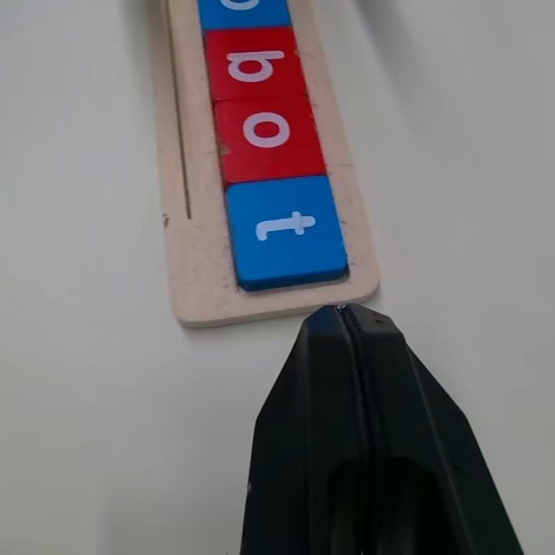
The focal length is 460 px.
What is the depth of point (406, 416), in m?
0.064
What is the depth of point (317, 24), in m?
0.181
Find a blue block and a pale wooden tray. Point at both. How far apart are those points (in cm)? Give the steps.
Blue block: at (285, 226), depth ~ 14.0 cm
Pale wooden tray: at (207, 297), depth ~ 13.4 cm
Difference in the image plane ~ 3.1 cm
Depth difference = 14.0 - 13.4 = 0.6 cm
Straight-line distance = sqrt(difference in the image plane**2 + depth difference**2) = sqrt(3.1**2 + 0.6**2) = 3.2 cm
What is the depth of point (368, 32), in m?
0.182
